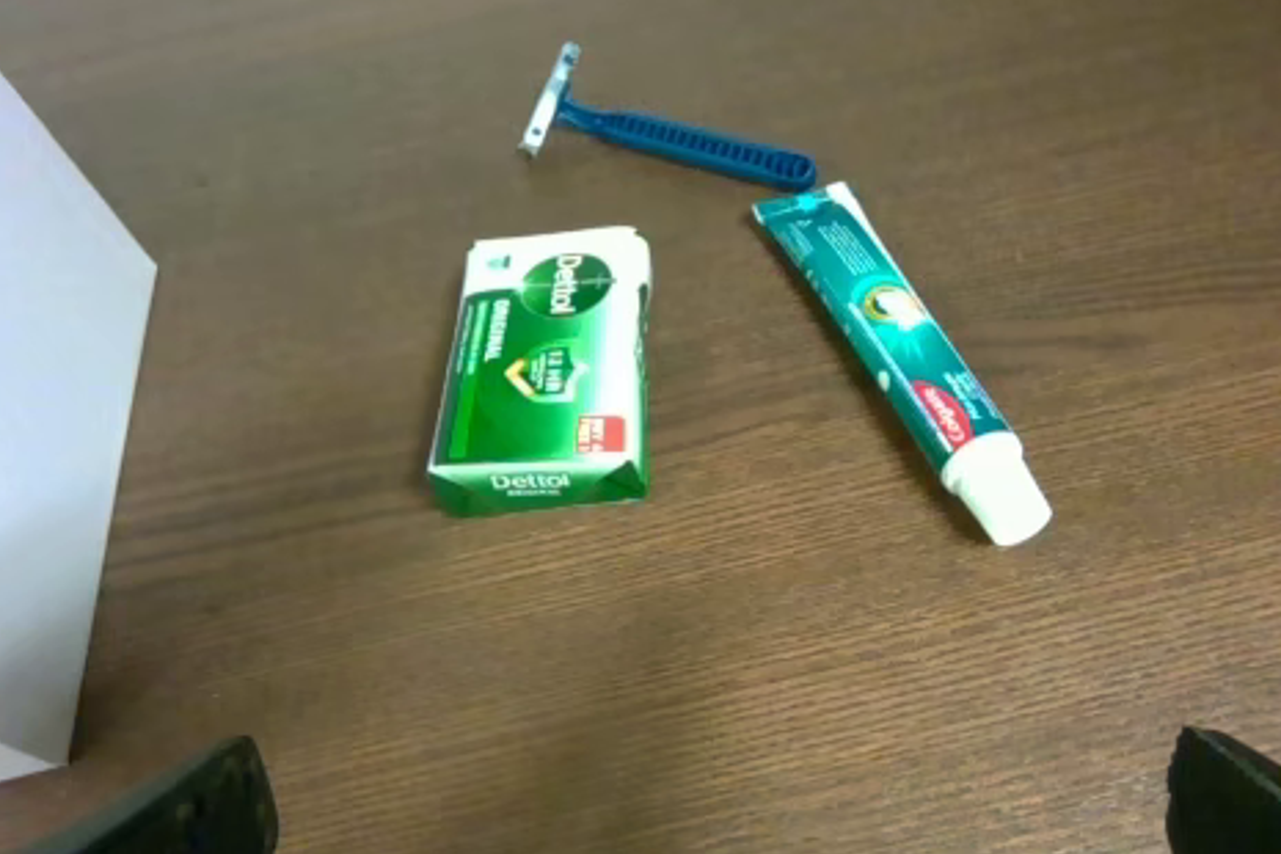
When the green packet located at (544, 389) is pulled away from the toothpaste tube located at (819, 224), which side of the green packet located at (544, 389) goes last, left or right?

right

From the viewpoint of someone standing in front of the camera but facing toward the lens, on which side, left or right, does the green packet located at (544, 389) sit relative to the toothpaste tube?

right

